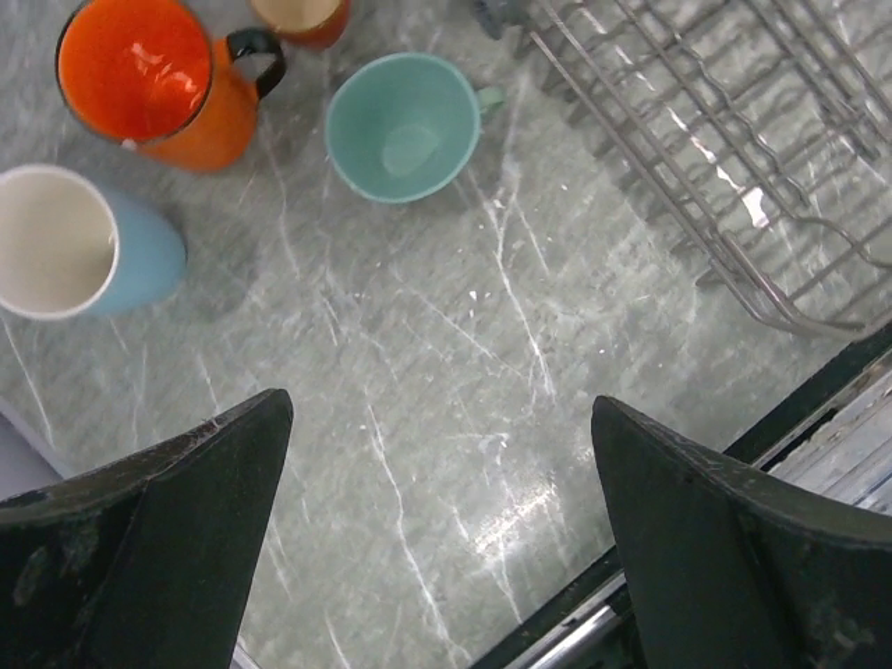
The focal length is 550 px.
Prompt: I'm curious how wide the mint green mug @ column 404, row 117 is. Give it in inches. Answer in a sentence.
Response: The span of the mint green mug @ column 404, row 117 from edge to edge is 3.5 in.

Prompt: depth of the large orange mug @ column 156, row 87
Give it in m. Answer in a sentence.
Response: From the viewpoint of this photo, the large orange mug @ column 156, row 87 is 0.374 m away.

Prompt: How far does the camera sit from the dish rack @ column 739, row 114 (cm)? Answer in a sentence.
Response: The range from the camera to the dish rack @ column 739, row 114 is 37.8 cm.

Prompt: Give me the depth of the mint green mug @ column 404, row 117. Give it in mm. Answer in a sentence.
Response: The mint green mug @ column 404, row 117 appears at a camera distance of 377 mm.

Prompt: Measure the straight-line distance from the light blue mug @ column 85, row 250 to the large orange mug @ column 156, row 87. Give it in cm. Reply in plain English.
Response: Straight-line distance, the light blue mug @ column 85, row 250 to the large orange mug @ column 156, row 87: 12.3 cm.

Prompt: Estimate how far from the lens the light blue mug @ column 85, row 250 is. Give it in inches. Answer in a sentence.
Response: The range from the camera to the light blue mug @ column 85, row 250 is 14.8 in.

